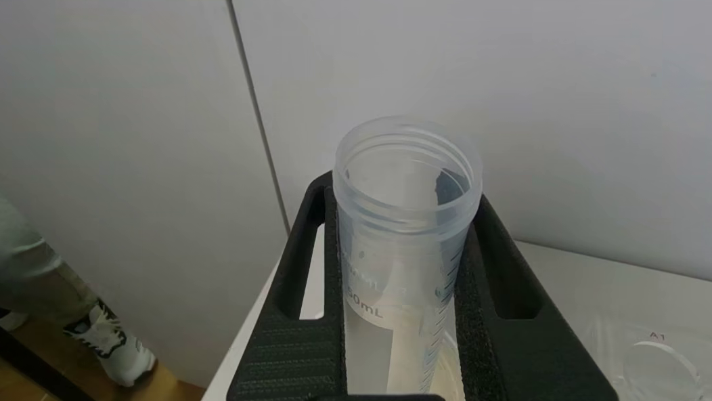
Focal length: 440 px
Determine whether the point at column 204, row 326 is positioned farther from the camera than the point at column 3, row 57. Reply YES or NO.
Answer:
YES
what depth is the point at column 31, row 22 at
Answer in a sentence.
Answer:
In camera coordinates, the point at column 31, row 22 has a depth of 34.0 cm.
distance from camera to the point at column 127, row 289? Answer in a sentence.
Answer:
The distance from the camera to the point at column 127, row 289 comes out to 68.8 cm.
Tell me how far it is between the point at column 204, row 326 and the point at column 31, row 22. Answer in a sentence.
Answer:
The point at column 204, row 326 and the point at column 31, row 22 sit about 49.9 cm from each other.
